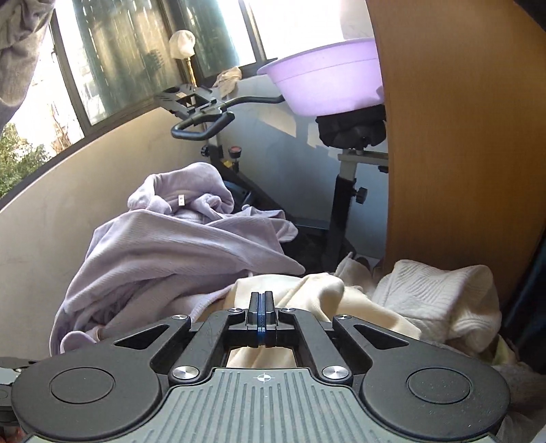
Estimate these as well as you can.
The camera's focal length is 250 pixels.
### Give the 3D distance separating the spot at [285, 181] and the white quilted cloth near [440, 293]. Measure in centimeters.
116.7 centimeters

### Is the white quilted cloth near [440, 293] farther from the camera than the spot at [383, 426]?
yes

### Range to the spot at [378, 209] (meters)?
About 0.880 meters.

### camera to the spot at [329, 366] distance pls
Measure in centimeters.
Approximately 5.8 centimeters.

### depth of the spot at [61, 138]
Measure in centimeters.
It's about 88.7 centimeters away.

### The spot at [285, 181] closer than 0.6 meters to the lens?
no

